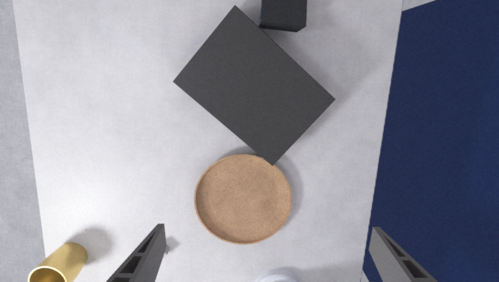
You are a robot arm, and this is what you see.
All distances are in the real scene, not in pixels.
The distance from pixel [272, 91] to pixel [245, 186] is 0.179 m.
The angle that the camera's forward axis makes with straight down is 14°.
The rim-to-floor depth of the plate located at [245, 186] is 0.013 m.
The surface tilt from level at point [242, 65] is 0°.
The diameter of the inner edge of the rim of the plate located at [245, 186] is 0.160 m.
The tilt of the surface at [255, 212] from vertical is 90°.
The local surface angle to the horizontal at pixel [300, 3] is 33°.
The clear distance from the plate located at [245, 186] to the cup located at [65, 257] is 0.219 m.
